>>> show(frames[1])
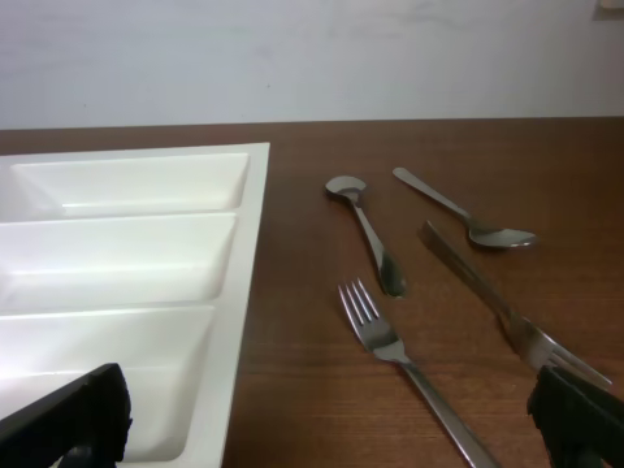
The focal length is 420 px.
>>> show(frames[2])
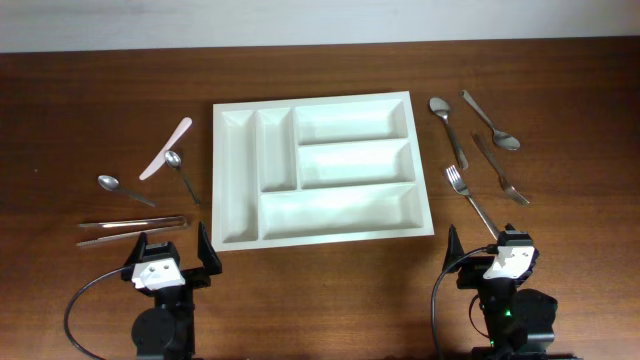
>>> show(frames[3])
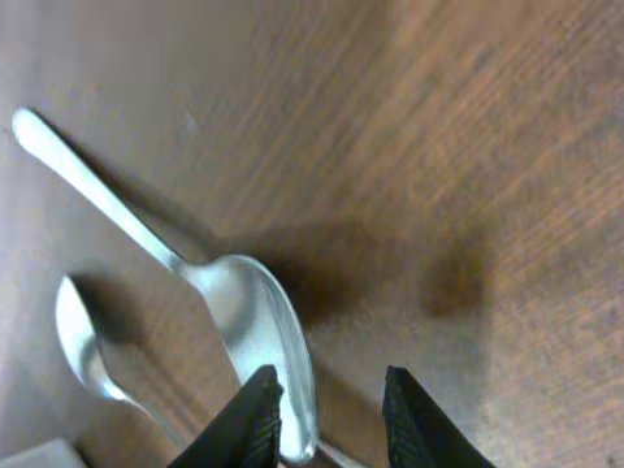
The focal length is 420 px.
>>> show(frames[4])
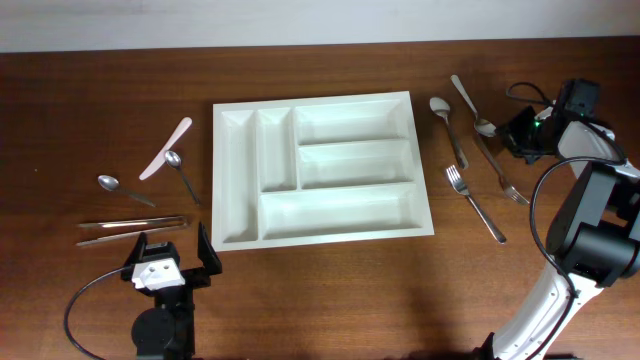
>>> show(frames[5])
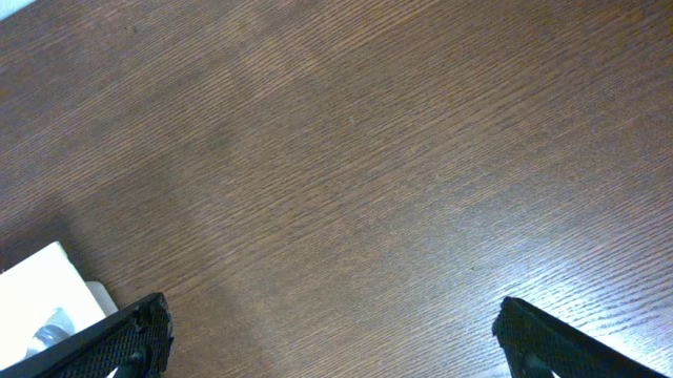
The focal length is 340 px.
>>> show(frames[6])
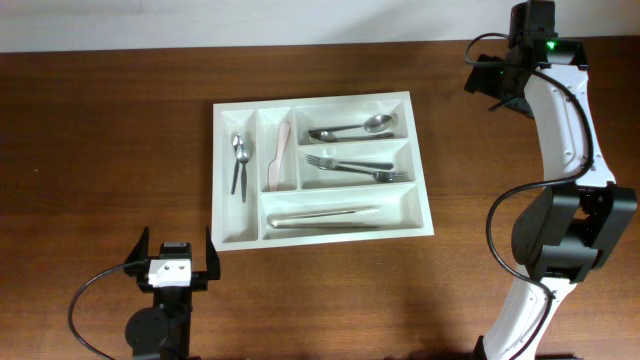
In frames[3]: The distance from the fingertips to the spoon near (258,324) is 4.4 cm.
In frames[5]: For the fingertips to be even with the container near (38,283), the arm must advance 8.7 cm.
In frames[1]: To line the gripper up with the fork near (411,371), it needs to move 5.2 cm to the right.
